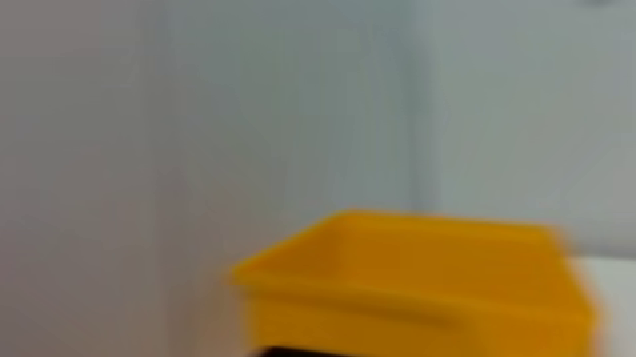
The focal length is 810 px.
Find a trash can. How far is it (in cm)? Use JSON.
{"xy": [471, 316], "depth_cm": 46.6}
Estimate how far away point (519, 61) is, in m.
0.868
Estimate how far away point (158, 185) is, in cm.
58.0
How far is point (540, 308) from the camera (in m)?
0.586
